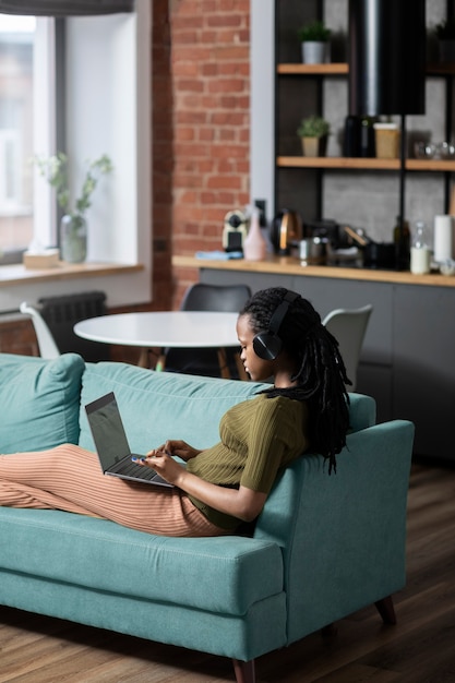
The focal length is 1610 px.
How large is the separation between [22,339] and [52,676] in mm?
4329

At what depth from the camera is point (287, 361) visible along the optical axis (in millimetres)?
4350

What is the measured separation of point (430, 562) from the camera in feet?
18.6

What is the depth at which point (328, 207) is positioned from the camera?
29.4ft

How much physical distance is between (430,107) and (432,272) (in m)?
1.22

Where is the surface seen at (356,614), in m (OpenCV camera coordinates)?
(0.40, 0.85, 5.01)

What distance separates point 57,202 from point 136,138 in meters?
0.65

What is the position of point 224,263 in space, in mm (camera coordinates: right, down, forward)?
(-17, -402, 8275)

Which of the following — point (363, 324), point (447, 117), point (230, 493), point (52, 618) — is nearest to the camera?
point (230, 493)

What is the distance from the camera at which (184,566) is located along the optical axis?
419 cm

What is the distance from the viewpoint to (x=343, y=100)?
8.79 meters

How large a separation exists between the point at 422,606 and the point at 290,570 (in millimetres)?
976

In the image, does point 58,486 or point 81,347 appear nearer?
point 58,486

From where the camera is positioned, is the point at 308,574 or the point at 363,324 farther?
the point at 363,324

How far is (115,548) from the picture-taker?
14.4 ft

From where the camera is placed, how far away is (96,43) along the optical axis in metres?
9.09

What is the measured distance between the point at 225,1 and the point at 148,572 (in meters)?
5.24

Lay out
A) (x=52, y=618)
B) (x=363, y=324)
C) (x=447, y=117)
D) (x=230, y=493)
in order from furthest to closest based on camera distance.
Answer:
(x=447, y=117)
(x=363, y=324)
(x=52, y=618)
(x=230, y=493)

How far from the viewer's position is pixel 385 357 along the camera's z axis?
762 cm

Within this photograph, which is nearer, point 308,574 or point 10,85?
point 308,574

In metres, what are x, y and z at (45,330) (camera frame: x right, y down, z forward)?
(-0.79, -0.05, 7.00)

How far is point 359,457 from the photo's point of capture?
14.9 feet

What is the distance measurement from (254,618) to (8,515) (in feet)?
3.12
